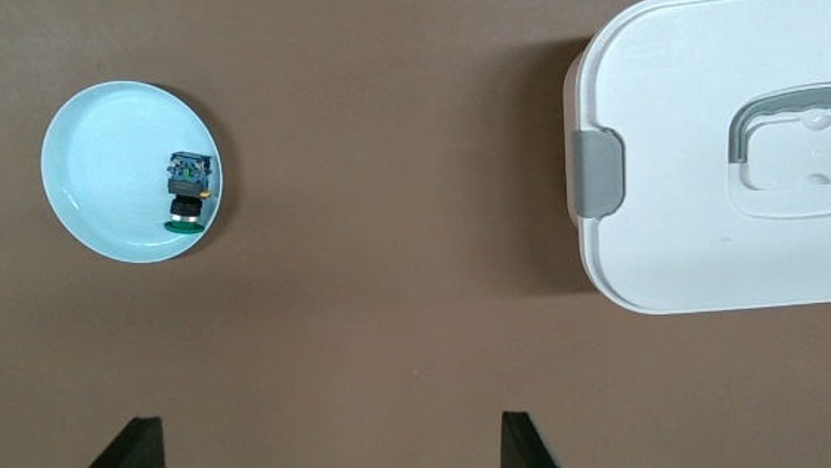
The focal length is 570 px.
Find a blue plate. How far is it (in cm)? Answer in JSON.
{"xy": [102, 166], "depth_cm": 58.9}
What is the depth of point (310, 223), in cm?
59.5
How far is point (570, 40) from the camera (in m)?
0.542
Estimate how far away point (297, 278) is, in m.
0.609
